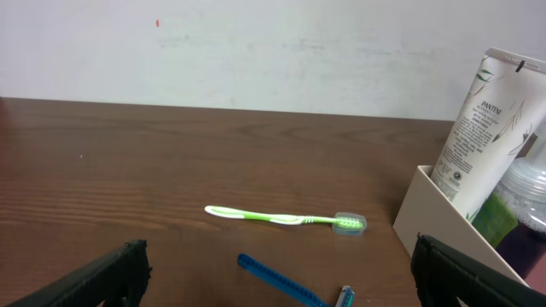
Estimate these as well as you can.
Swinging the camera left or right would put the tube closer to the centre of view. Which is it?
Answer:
right
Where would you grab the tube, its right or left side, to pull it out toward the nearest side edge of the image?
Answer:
right
